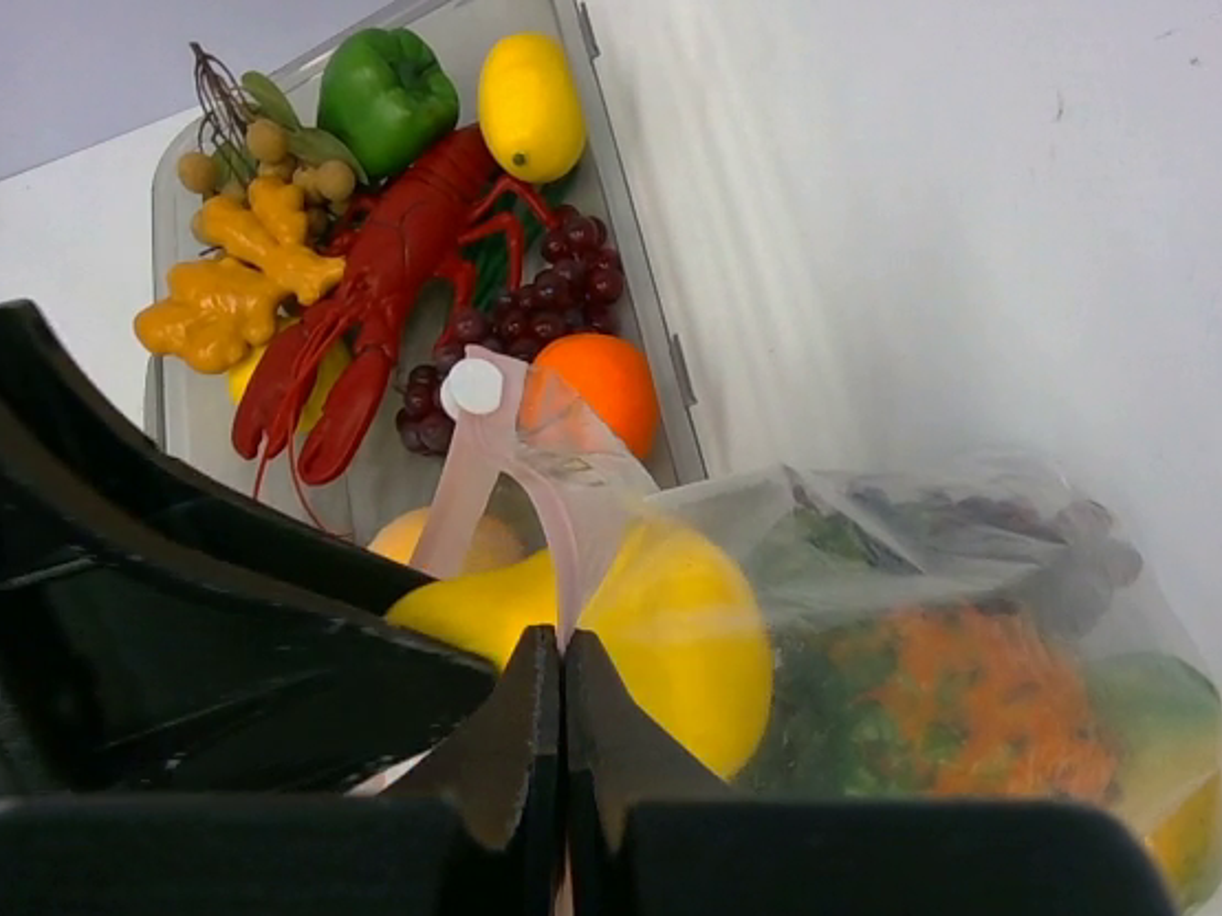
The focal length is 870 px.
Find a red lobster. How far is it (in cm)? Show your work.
Location: (428, 214)
Endpoints: (246, 456), (508, 177)
Span in the image = √((508 − 246)² + (456 − 177)²) = 383 px
Real span ≈ 22.5 cm
Distance = focal length × real span / span in the image = 870 × 22.5 / 383 = 51.1 cm
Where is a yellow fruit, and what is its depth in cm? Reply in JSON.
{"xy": [531, 111], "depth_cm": 47.4}
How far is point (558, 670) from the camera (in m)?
0.124
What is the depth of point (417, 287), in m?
0.500
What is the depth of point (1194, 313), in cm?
39.0
